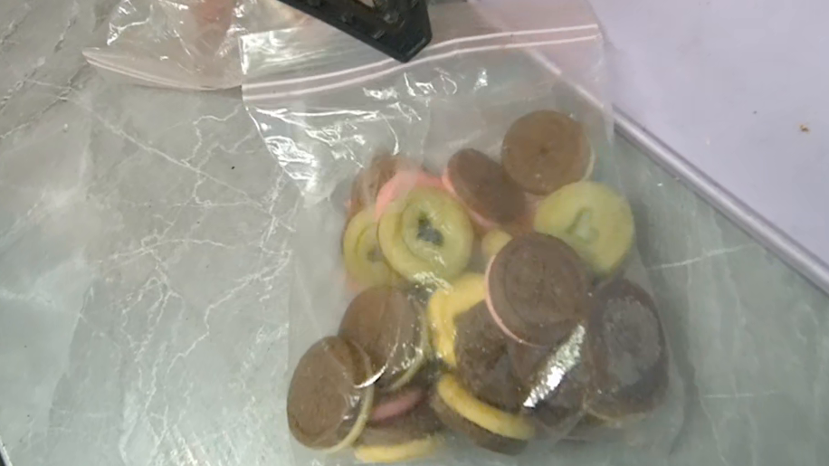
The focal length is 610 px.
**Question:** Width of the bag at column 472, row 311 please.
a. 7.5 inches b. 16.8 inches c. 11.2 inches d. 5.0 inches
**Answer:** d. 5.0 inches

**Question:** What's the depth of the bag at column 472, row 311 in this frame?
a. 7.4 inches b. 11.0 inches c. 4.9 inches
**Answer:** a. 7.4 inches

